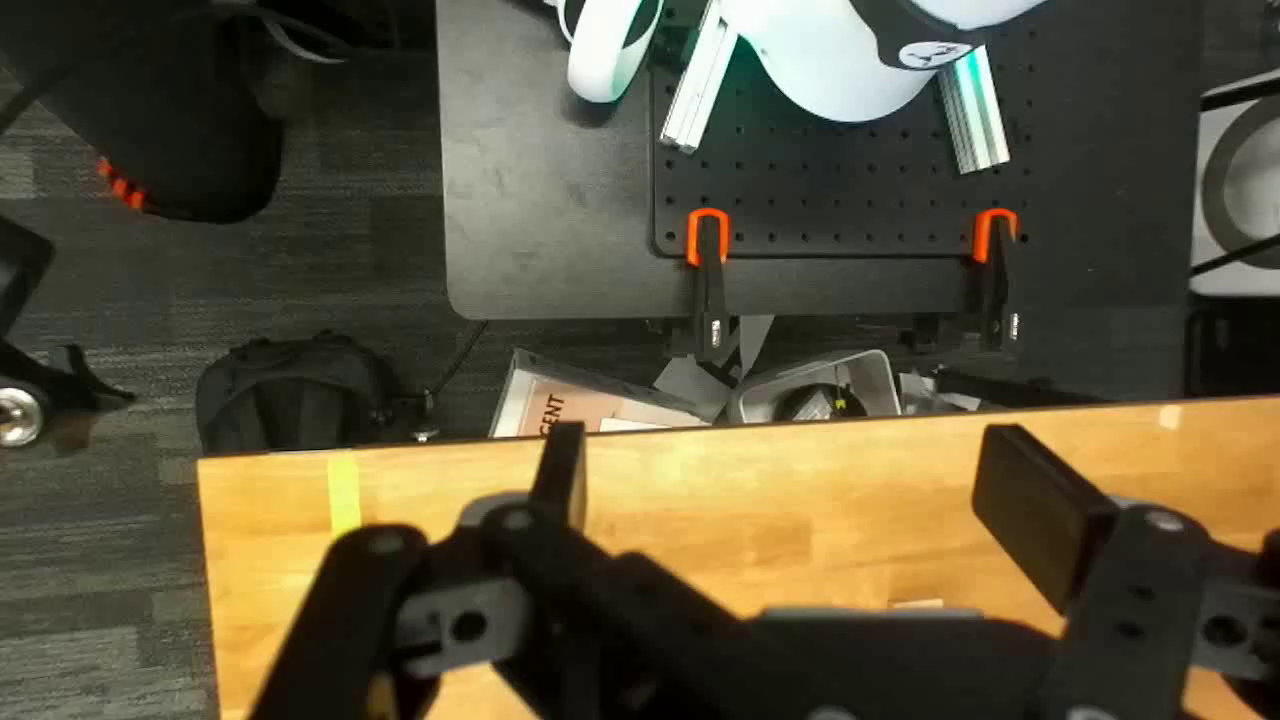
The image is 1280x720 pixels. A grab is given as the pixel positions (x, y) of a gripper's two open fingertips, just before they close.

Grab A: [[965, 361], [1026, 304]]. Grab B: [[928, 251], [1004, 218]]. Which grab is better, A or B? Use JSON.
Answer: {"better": "A", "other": "slips"}

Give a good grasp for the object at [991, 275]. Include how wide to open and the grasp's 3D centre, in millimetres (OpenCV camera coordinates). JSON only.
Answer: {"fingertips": [[955, 308], [1027, 267]], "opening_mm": 66, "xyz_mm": [265, -58, 558]}

